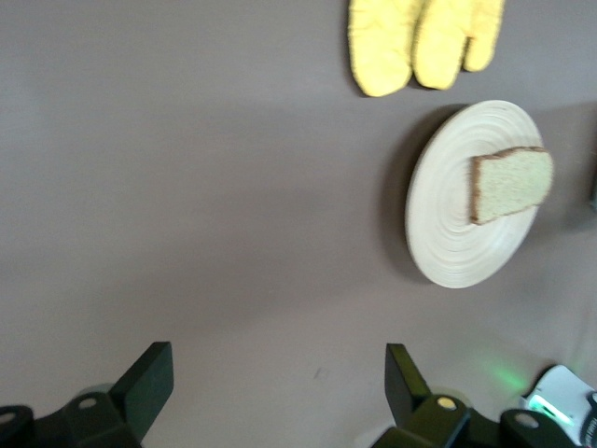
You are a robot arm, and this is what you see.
Prompt: Under 20 centimeters from my fingertips to the yellow quilted oven mitt located at (380,23)? Format: JSON
Response: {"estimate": false}

